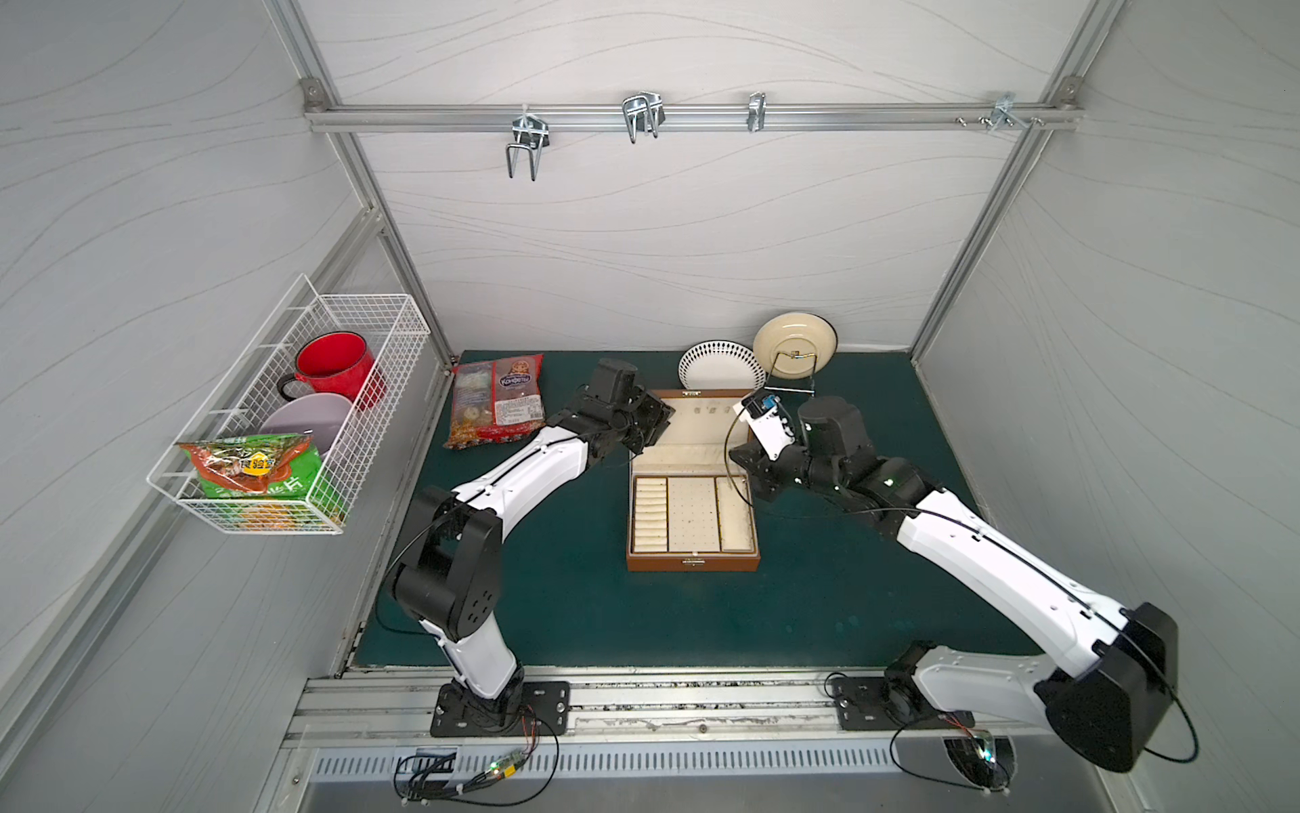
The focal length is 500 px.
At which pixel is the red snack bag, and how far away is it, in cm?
(500, 399), 109.1 cm
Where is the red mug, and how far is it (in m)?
(334, 362), 0.663 m
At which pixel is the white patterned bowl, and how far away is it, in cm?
(707, 365), 120.3 cm
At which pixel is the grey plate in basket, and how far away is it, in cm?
(321, 415), 66.5 cm
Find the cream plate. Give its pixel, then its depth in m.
(791, 346), 1.055 m
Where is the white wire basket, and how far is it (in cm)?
(288, 442), 55.8 cm
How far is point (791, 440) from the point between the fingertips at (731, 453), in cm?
10.5
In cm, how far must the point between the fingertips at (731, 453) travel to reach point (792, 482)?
13.0
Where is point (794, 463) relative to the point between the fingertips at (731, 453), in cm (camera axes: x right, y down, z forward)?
6.7, 0.0, -11.6
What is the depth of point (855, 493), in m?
0.558
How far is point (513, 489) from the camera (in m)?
0.526
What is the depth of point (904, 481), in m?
0.543
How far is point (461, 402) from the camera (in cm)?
108.5
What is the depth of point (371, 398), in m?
0.657
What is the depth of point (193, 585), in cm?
58.6
